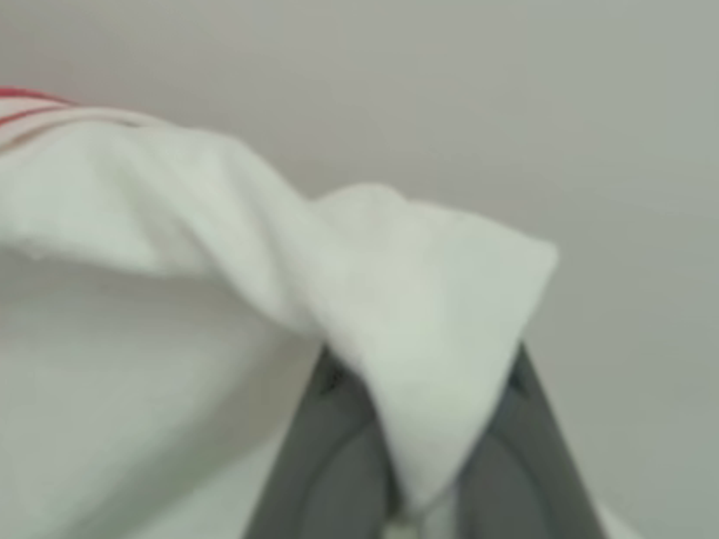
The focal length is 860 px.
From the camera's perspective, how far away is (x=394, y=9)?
0.350 metres

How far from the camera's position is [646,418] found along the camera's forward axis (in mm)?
428

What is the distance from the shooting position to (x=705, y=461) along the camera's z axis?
1.424ft

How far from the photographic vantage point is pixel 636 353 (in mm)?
410

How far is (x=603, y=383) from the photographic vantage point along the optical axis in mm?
424

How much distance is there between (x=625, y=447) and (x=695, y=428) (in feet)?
0.121

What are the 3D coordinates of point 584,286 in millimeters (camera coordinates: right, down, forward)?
(107, 8, 398)

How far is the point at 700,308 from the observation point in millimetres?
390

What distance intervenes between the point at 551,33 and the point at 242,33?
133 millimetres

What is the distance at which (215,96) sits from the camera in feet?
1.276

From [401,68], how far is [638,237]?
5.17 inches

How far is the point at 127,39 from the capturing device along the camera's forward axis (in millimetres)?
384

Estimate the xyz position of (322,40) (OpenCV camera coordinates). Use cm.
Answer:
(-1.5, -9.9, 36.5)

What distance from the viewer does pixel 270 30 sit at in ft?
1.205

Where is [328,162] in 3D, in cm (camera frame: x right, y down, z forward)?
(-1.4, -5.0, 39.2)
